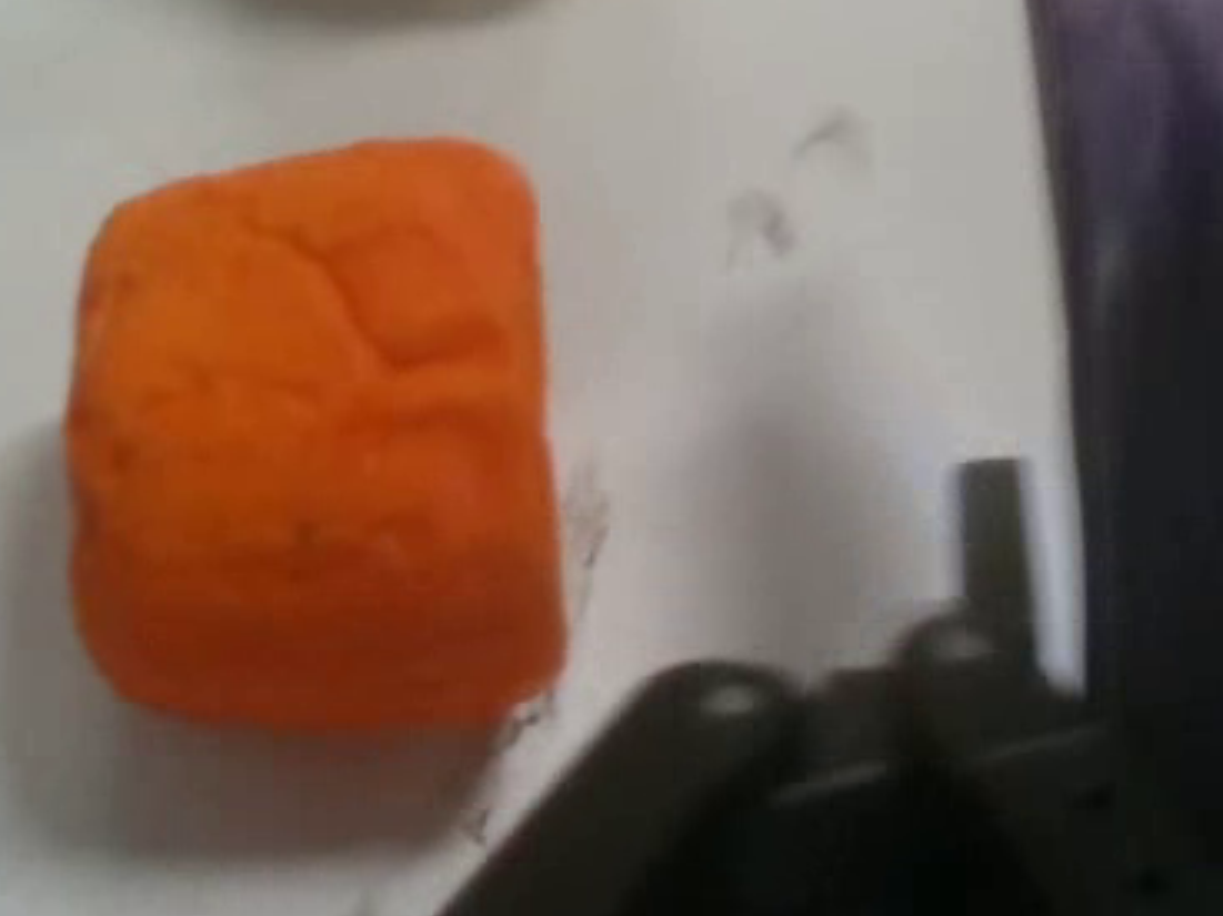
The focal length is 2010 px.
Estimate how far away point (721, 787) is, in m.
0.125
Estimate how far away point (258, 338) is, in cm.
19.9
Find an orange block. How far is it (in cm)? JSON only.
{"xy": [308, 448], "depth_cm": 19.5}
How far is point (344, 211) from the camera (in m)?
0.208
